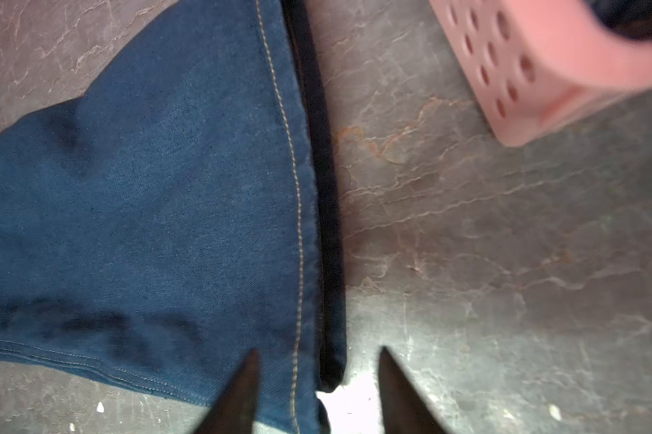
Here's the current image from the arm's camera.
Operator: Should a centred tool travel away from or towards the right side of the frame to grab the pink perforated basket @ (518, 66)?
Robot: Towards.
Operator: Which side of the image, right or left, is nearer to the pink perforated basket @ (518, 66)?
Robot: Right.
